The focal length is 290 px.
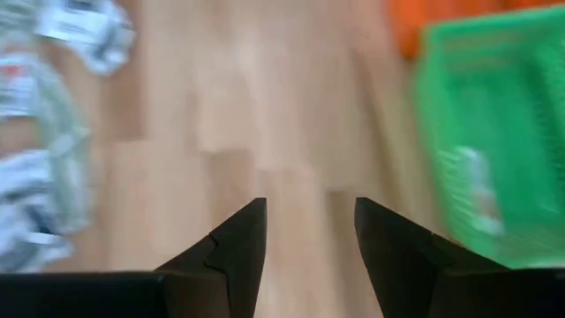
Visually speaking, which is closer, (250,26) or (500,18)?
(500,18)

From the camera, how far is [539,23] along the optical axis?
0.187 metres

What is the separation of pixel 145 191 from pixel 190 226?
0.046 m

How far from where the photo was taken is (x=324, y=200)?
0.220 m

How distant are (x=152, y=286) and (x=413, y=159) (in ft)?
0.730

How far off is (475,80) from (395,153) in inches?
3.53

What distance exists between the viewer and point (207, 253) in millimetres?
64

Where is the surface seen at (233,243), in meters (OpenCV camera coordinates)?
(-0.013, 0.021, 0.070)

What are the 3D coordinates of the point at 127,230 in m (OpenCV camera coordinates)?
(-0.123, 0.055, 0.219)

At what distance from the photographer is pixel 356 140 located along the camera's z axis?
229 mm

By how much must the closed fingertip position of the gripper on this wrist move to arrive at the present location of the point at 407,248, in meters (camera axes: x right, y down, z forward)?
(0.018, 0.003, -0.041)

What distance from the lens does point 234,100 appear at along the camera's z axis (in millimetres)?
237

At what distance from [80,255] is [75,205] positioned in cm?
3.9

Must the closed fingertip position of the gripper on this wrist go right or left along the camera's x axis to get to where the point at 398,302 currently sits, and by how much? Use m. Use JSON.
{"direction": "right", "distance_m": 0.018}

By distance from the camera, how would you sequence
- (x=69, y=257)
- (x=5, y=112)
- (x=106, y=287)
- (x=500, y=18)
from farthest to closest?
(x=5, y=112)
(x=69, y=257)
(x=500, y=18)
(x=106, y=287)

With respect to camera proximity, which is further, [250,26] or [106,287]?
[250,26]

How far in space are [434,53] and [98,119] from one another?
0.258 metres

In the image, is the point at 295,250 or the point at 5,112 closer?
the point at 295,250

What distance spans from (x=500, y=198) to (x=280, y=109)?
18.2cm

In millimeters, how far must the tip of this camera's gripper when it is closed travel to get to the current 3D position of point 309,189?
113

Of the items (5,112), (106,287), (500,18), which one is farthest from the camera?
(5,112)

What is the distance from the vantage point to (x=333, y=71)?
0.788ft

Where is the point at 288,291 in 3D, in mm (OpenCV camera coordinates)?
(1, 96, 208)

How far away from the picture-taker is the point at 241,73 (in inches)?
9.51

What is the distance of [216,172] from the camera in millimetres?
226

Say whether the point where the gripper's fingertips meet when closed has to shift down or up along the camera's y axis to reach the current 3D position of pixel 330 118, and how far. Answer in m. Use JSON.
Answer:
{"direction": "up", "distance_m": 0.051}

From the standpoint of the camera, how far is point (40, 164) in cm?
22.7
